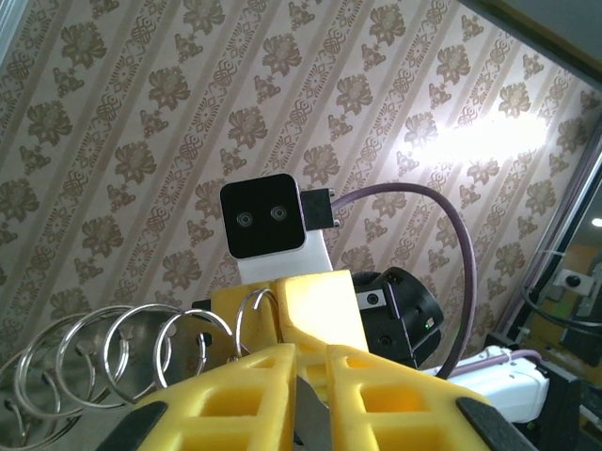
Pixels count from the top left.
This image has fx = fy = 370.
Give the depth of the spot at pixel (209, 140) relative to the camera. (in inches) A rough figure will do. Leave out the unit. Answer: 24
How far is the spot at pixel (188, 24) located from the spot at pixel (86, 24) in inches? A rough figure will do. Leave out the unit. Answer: 6
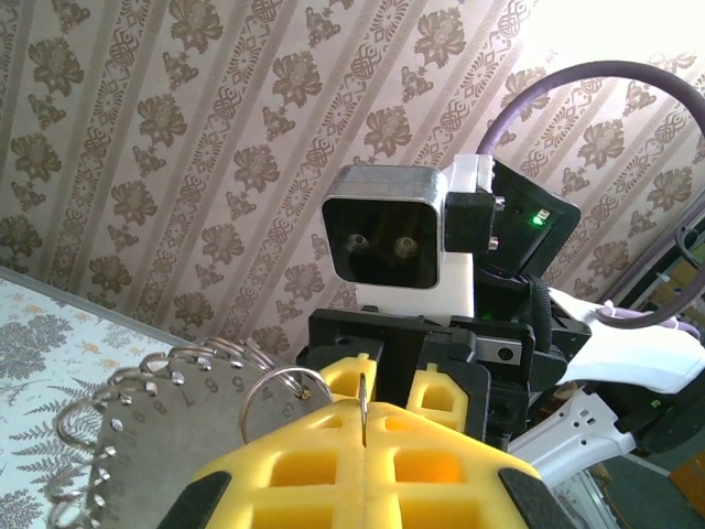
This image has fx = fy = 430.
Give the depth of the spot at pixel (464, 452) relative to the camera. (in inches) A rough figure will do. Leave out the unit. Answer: 3
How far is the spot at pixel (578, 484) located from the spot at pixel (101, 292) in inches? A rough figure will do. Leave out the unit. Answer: 40
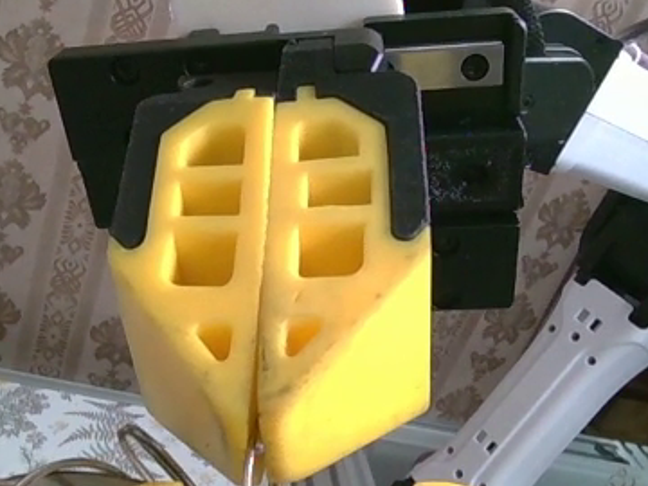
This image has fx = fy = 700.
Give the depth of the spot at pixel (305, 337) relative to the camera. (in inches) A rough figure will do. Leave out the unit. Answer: 4
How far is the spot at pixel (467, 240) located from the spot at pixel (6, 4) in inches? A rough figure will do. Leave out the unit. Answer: 22
